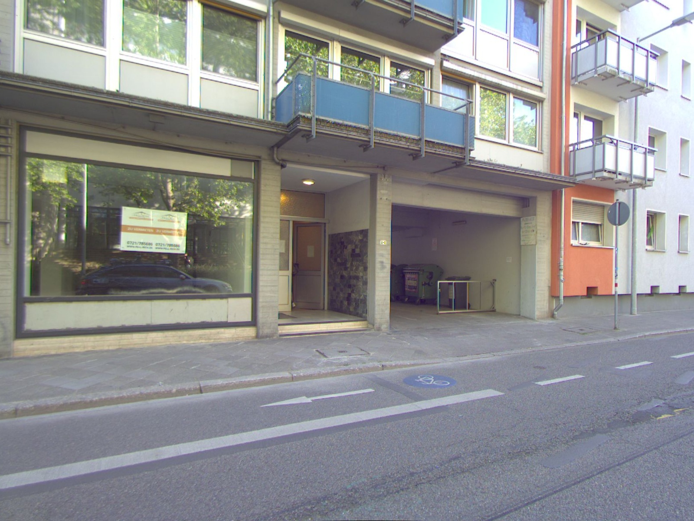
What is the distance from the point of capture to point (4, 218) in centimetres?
655

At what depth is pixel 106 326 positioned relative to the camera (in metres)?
7.28

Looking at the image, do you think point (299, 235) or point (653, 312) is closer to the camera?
point (299, 235)

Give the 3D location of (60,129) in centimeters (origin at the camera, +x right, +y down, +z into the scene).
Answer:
(-445, -196, 696)

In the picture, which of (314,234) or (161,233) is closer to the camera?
(161,233)

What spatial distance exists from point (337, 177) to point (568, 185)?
708 centimetres

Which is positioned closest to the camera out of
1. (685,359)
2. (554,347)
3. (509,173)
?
(685,359)

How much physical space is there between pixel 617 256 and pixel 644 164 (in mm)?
2907

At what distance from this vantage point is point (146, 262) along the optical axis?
66.3 ft

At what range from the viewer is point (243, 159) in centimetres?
829

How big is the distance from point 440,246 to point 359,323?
7.14 m

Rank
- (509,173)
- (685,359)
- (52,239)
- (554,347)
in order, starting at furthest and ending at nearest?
1. (52,239)
2. (509,173)
3. (554,347)
4. (685,359)

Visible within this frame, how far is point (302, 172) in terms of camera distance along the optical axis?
31.4 feet

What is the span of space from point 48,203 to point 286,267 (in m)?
6.11

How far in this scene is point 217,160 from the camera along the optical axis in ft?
26.3

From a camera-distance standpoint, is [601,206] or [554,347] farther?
[601,206]

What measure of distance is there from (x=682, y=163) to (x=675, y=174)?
921 mm

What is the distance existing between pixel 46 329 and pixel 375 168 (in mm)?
6553

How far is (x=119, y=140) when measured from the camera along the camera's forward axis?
730 cm

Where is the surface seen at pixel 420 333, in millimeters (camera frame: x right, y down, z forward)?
(1580, 1485, 9008)

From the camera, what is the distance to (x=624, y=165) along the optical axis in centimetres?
1170

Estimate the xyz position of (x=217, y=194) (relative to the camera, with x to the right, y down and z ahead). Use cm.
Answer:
(-311, -152, 1053)

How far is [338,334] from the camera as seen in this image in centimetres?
852
